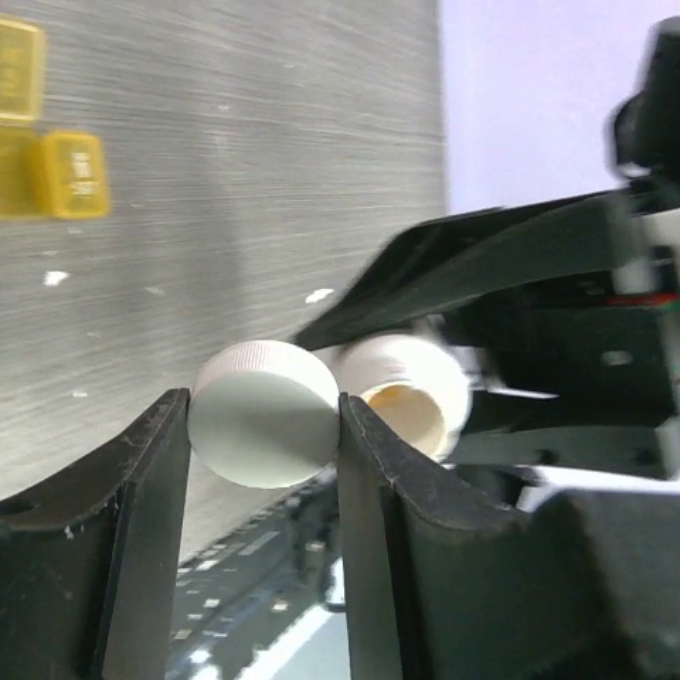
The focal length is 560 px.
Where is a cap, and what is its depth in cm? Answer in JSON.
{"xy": [264, 397], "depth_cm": 13.3}
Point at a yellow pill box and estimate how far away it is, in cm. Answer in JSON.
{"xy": [9, 46], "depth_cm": 23.2}
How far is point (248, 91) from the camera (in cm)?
38.8
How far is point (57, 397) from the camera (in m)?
0.289
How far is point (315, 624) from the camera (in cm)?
8.1
